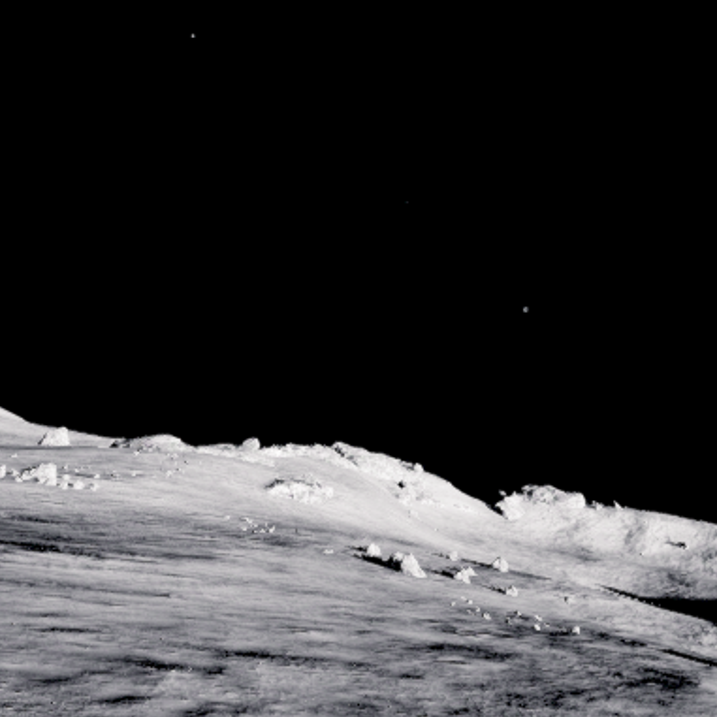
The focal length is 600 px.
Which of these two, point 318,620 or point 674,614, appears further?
point 674,614

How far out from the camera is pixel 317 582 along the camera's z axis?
969 inches

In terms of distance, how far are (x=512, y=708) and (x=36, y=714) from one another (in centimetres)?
788

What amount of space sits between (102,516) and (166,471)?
3125 cm

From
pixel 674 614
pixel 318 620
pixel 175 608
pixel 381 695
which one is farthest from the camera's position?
pixel 674 614

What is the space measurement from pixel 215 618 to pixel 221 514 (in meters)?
36.1

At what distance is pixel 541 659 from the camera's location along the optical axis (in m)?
15.3

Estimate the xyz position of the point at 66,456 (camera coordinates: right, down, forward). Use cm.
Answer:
(-2992, 1096, 6421)

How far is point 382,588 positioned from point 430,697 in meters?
17.3

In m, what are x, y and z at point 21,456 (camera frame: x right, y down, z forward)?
(-31.87, 10.12, 59.52)

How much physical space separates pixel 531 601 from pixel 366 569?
11070 millimetres

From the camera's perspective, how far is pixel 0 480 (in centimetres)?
4310

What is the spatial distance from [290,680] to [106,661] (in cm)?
299

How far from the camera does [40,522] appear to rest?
28.9 m

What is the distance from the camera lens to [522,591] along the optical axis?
39727 millimetres

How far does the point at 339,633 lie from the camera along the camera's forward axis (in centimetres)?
1446

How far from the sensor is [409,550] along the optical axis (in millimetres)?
51804

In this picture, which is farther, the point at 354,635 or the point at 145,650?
the point at 354,635

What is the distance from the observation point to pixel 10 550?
1917 centimetres

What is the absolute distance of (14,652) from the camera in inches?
361

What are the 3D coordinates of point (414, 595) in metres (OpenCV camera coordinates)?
(2.64, 11.12, 26.29)

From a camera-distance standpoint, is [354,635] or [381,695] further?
[354,635]

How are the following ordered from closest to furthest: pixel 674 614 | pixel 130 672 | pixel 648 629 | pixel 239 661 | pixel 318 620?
pixel 130 672
pixel 239 661
pixel 318 620
pixel 648 629
pixel 674 614
